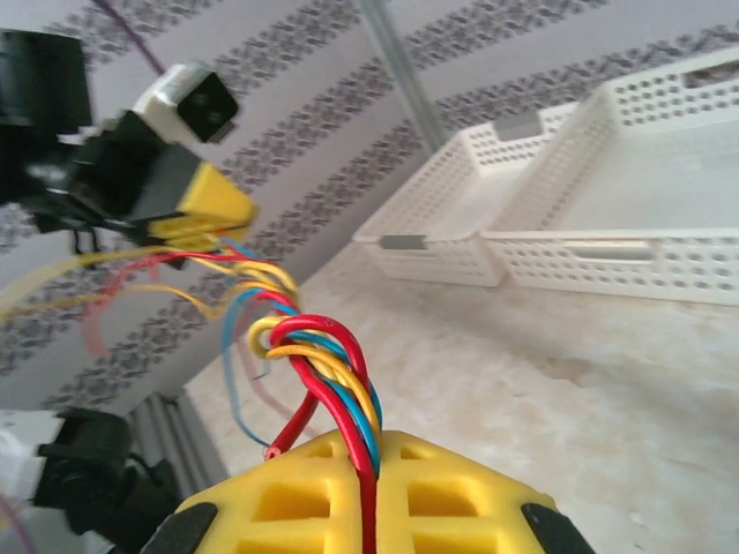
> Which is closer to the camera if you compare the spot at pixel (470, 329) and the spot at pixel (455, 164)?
The spot at pixel (470, 329).
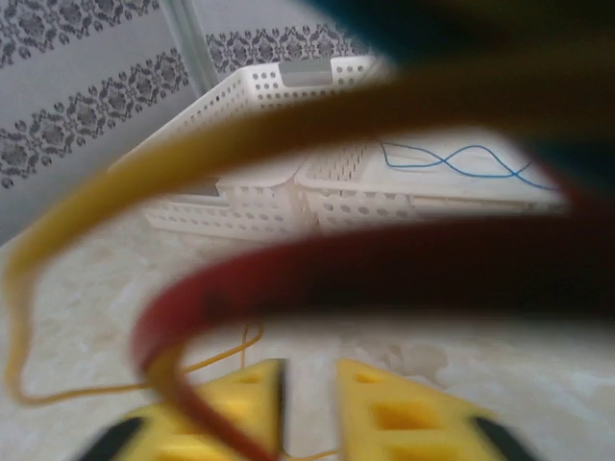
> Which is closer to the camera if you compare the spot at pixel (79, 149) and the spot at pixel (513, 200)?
The spot at pixel (513, 200).
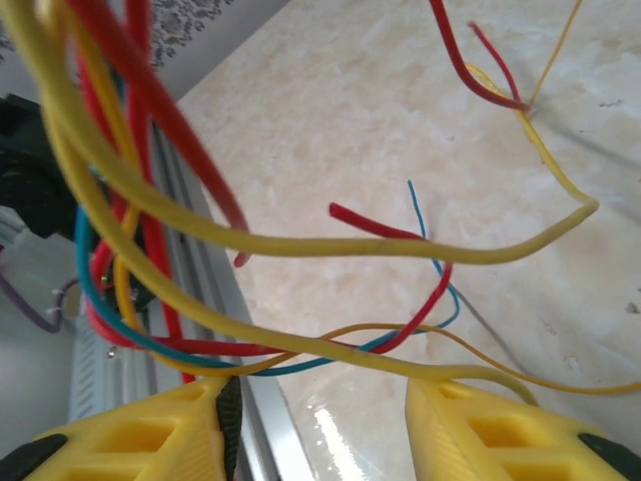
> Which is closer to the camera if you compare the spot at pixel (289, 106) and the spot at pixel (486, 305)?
The spot at pixel (486, 305).
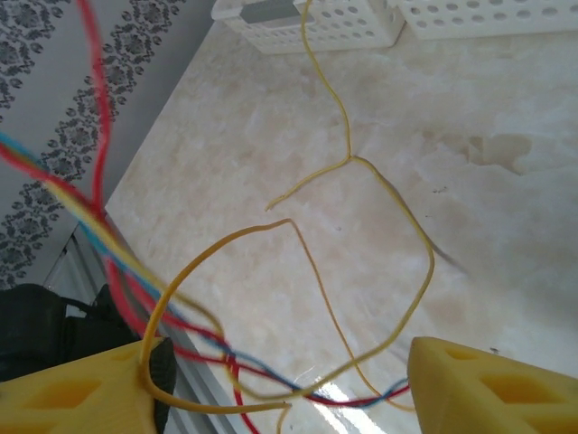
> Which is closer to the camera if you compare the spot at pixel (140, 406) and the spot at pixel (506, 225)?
The spot at pixel (140, 406).
